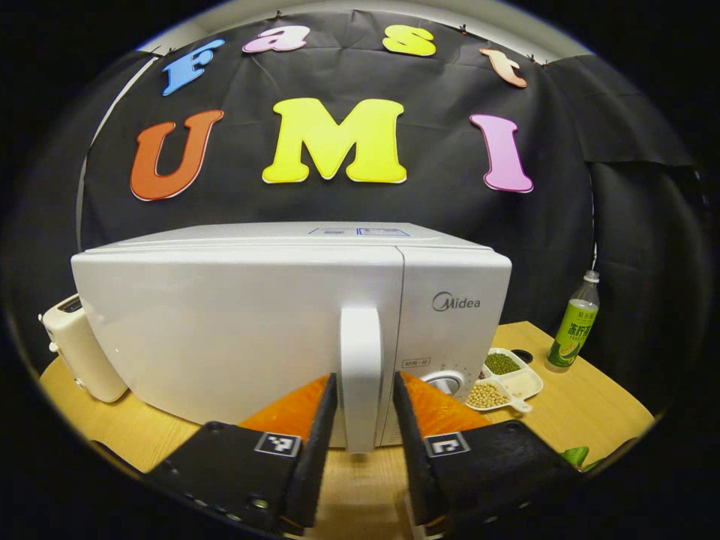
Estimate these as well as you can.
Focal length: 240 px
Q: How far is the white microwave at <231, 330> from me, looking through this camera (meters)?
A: approximately 0.128 metres
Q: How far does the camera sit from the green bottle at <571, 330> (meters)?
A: approximately 0.259 metres
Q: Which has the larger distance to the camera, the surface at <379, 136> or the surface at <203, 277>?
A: the surface at <379, 136>
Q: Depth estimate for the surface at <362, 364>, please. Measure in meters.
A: approximately 0.109 metres
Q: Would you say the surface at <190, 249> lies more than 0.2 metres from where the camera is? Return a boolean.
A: false
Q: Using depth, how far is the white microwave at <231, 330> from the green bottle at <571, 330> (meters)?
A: approximately 0.439 metres
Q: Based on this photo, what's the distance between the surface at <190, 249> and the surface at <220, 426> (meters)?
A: approximately 0.117 metres
